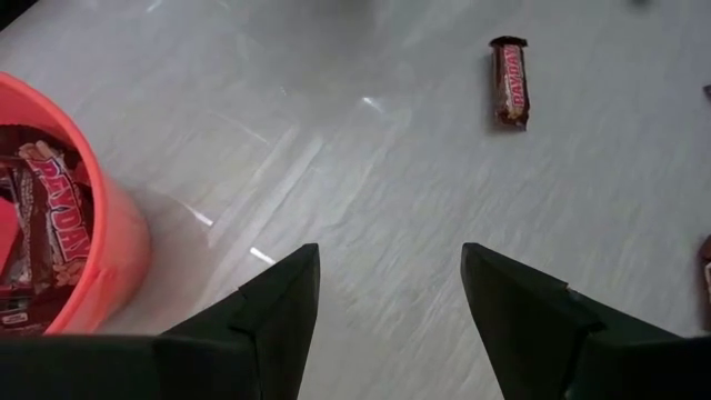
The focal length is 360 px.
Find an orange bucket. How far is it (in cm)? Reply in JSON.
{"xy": [119, 253], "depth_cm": 17.0}
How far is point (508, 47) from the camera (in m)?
0.334
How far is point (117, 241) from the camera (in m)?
0.165
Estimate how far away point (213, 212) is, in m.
0.265
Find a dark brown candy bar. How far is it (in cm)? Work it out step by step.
Location: (512, 105)
Edges: (495, 84), (526, 82)
Size in pixels = √((526 - 495)² + (84 - 82)²) = 31 px
Real size ≈ 2.8 cm
Distance from the camera = focal length · real size / size in pixels = 360 · 2.8 / 31 = 32.5 cm
